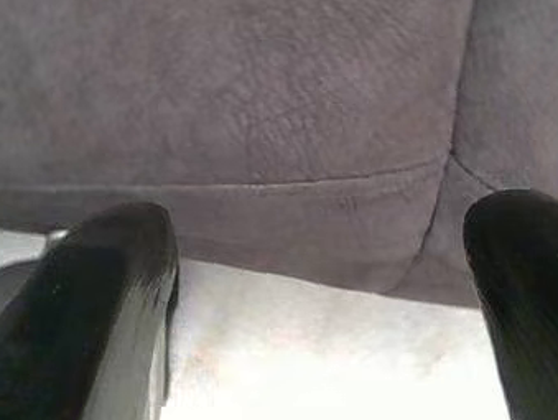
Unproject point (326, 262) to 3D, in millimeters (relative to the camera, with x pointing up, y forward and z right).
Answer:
(-23, 306, 21)

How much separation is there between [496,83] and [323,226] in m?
0.090

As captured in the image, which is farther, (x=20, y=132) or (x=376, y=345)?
(x=376, y=345)

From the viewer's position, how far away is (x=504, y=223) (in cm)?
9.0

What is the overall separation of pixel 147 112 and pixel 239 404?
0.480m

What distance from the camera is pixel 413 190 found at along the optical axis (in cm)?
26.3

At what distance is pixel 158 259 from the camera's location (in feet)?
0.283

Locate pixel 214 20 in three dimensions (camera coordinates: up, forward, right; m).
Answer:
(0.063, 0.217, -0.022)

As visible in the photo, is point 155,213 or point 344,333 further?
point 344,333

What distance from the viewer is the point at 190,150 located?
246 mm

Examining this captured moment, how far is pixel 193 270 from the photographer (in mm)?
611

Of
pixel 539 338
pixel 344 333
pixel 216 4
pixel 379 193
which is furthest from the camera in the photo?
pixel 344 333

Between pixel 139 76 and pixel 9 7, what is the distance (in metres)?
0.047

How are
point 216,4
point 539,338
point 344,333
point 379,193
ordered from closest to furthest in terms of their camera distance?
point 539,338 < point 216,4 < point 379,193 < point 344,333

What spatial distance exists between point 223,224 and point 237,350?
39.2 centimetres

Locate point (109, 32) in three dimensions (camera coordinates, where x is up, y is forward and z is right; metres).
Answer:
(0.059, 0.216, -0.057)

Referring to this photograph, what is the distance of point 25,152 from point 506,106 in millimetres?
180

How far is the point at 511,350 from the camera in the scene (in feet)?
0.283

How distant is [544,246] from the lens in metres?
0.081

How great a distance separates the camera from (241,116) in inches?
9.26

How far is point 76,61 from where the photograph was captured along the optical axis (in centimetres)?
22.1

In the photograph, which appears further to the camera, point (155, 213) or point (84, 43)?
point (84, 43)

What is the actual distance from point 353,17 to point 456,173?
7.4 centimetres
